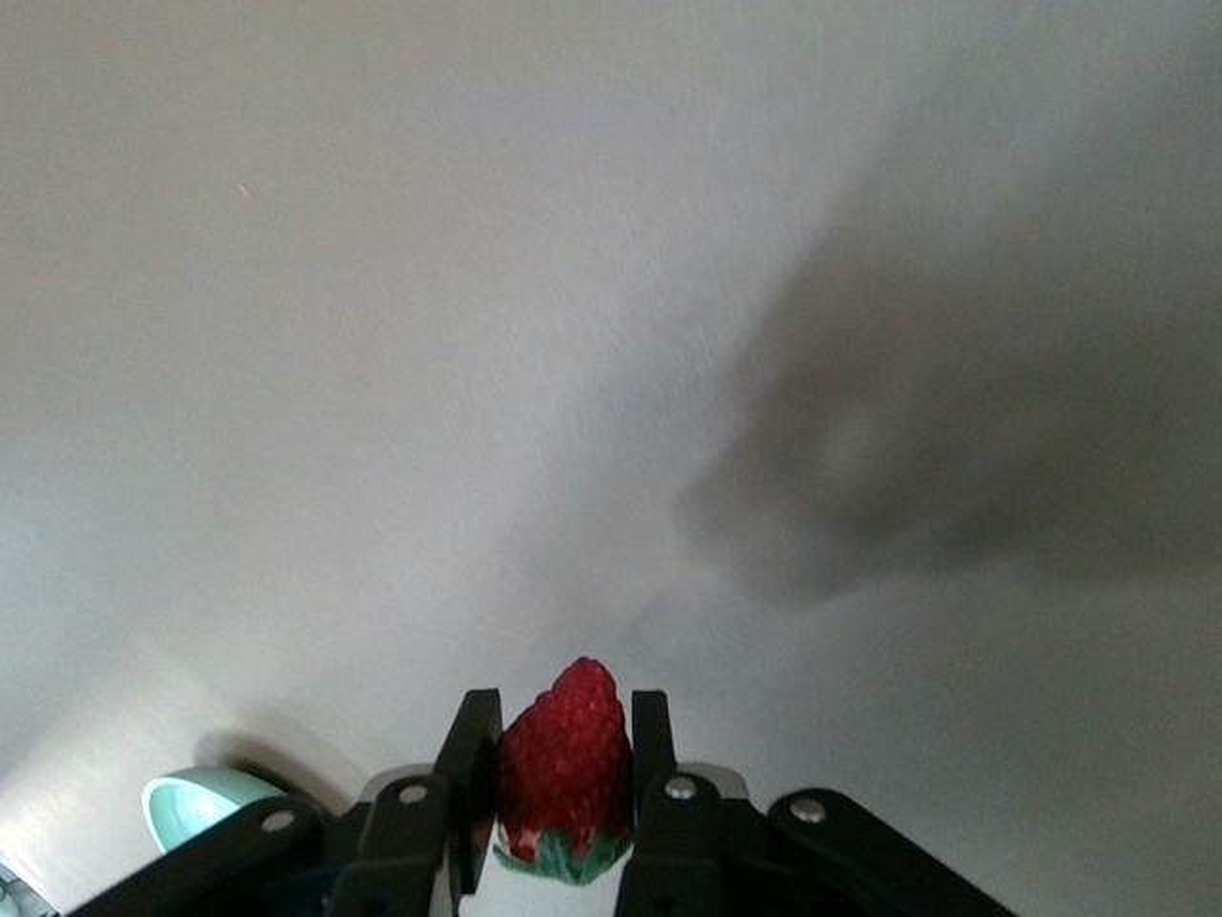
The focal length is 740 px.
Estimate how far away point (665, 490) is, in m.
0.174
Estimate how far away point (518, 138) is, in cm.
15.4
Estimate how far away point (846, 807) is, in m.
0.109
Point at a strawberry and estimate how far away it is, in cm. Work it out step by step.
Position in the image: (562, 755)
Edge pixels: (563, 673), (563, 879)
Apparent size = 879 − 673 = 206 px
Actual size ≈ 3.8 cm
Distance from the camera = focal length × actual size / apparent size = 740 × 3.8 / 206 = 13.7 cm
